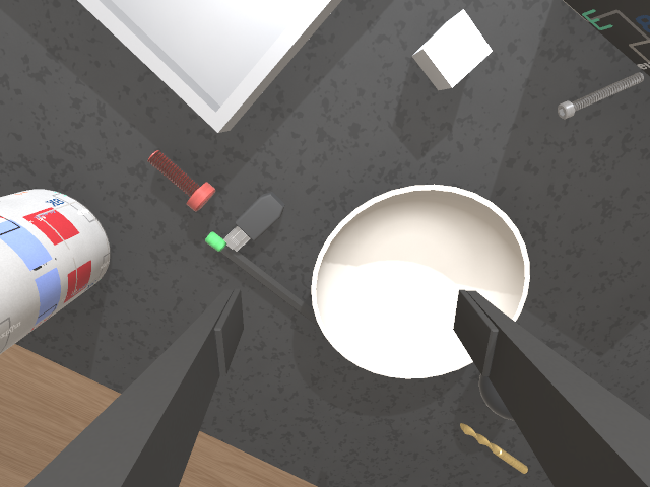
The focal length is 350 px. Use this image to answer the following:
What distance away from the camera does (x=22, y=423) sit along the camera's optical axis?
122.4 centimetres

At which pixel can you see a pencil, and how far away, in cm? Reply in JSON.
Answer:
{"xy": [261, 276], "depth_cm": 24.3}

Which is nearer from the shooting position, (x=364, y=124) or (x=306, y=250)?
(x=364, y=124)

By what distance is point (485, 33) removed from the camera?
0.20 metres

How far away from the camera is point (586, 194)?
23.0cm

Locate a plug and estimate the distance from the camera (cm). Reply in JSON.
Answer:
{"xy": [255, 220], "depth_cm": 22.5}

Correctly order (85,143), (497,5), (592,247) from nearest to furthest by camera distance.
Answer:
1. (497,5)
2. (85,143)
3. (592,247)

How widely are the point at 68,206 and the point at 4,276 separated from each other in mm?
69

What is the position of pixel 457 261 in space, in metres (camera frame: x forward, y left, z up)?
(0.243, -0.091, -0.012)

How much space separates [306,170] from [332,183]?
1.9 cm

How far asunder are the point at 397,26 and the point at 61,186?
0.23m

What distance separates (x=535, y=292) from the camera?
0.838ft

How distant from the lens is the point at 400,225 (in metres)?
0.23

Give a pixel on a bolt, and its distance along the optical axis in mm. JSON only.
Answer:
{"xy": [183, 181], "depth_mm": 216}

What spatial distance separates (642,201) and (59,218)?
0.36 m

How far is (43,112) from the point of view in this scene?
214 mm

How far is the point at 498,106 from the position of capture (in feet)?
0.69

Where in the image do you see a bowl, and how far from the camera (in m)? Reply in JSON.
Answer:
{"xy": [415, 277], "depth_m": 0.247}

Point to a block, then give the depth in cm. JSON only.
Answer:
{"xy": [452, 52], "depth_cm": 18.0}

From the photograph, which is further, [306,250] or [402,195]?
[306,250]

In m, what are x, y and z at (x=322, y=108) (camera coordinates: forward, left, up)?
(0.213, 0.002, 0.082)

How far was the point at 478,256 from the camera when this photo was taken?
235mm
